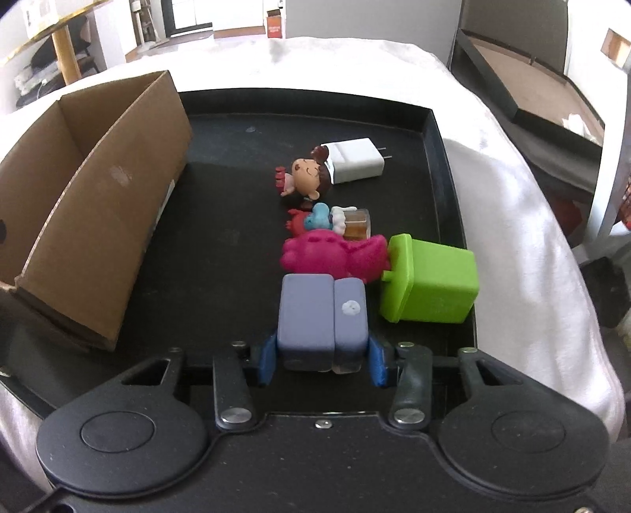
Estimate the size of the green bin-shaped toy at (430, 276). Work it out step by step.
Physical size ≈ 4.1 cm
Edges: (428, 322), (432, 242)
Size in the image = √((432 - 428)² + (322 - 242)²) = 80 px
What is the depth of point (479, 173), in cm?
23.4
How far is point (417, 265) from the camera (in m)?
0.136
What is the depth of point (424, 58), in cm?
42.6
